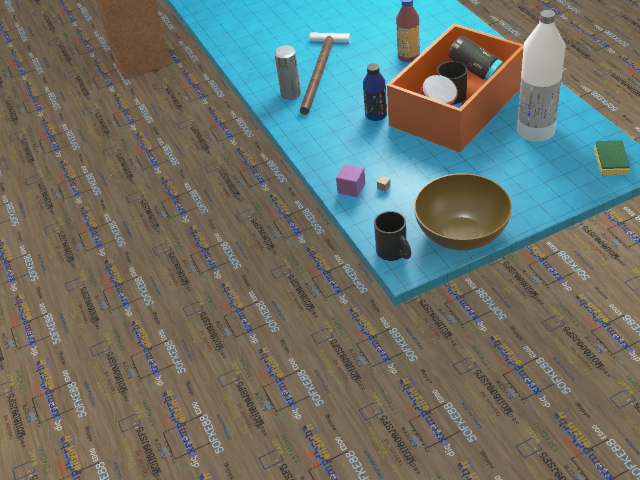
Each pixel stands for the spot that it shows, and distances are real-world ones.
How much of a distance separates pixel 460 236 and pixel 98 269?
171.6cm

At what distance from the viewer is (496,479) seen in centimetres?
241.9

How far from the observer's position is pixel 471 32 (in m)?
2.164

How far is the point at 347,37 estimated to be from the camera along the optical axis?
7.782 feet

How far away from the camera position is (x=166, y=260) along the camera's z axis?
123.81 inches

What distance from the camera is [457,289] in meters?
2.917

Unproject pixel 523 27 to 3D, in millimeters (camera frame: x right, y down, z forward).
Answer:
(930, -971, 3976)

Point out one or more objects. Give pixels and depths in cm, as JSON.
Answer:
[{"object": "sponge", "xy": [611, 157], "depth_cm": 192.7}, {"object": "hammer", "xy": [321, 64], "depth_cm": 229.1}]

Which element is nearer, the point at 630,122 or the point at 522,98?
the point at 522,98

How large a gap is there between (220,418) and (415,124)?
1.136 m

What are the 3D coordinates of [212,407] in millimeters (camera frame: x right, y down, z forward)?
(-331, 515, 2678)

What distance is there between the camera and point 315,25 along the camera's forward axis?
8.114ft

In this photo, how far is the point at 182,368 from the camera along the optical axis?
2.795 meters

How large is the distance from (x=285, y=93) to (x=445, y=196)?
56.7 centimetres

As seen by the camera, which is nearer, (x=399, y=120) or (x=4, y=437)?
(x=399, y=120)

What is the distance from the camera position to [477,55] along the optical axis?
209.8 centimetres

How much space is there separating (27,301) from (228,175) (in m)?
0.901
